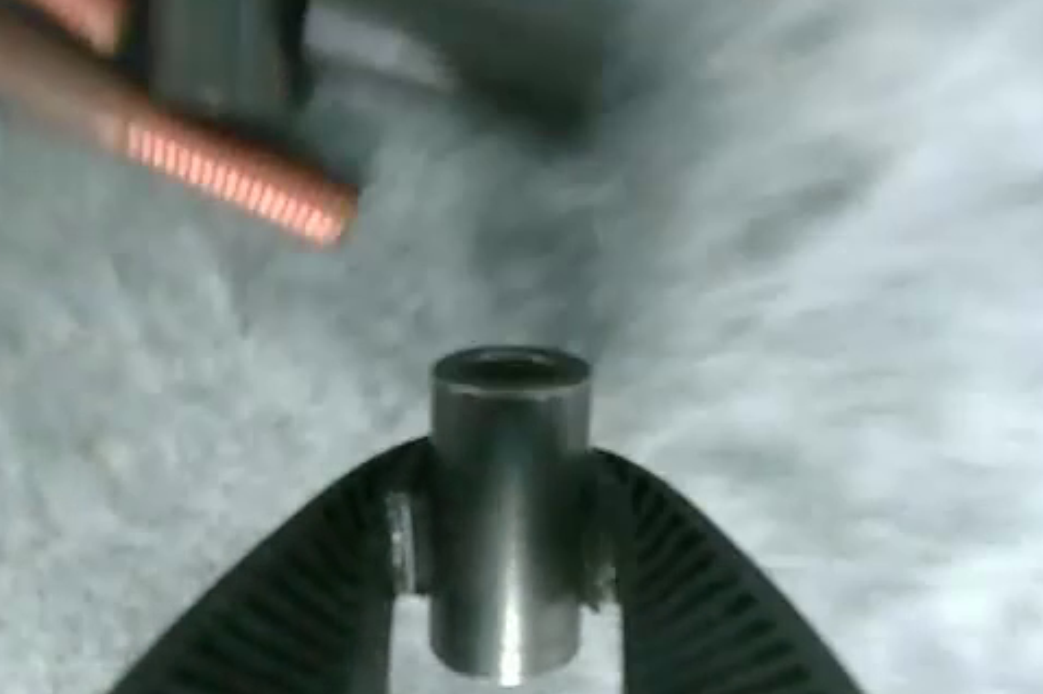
End to end, the dark metal sleeve at (511, 409) spans about 38 millimetres.
The dark metal sleeve at (511, 409) sits 107 millimetres from the camera.
In reality, the dark metal sleeve at (511, 409) is 17 millimetres wide.
